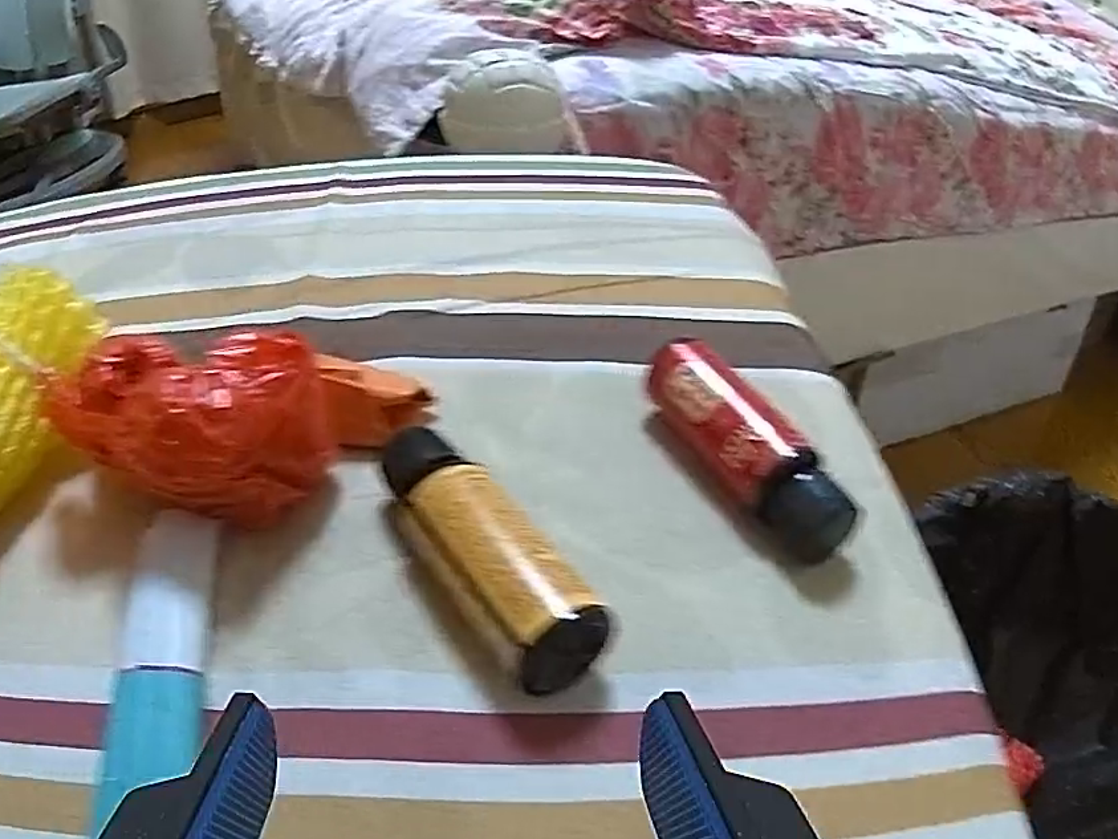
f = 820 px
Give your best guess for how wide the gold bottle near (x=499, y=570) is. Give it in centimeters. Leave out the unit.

2.3

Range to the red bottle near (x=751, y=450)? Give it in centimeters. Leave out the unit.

19.4

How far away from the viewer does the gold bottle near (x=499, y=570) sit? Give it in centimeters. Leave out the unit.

16.4

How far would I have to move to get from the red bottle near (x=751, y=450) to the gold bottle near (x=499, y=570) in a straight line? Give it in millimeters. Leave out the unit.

76

